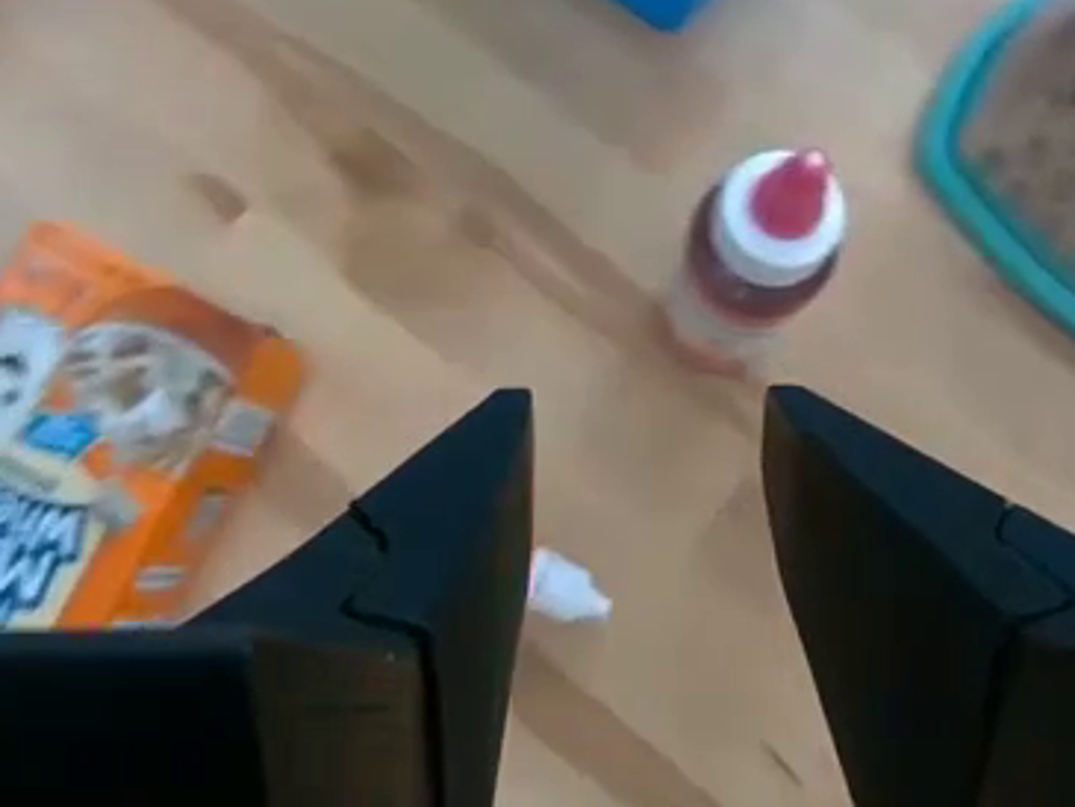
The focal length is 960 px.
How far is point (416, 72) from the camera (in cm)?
31.8
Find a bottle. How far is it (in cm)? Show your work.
Location: (770, 216)
Opposite edges: (698, 203), (806, 303)
Size in pixels = √((806 - 698)² + (303 - 203)²) = 147 px
Real size ≈ 3.3 cm
Distance = focal length × real size / size in pixels = 960 × 3.3 / 147 = 21.6 cm
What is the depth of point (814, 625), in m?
0.091
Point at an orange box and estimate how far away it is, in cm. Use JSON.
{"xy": [75, 452], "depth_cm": 23.9}
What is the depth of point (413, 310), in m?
0.294
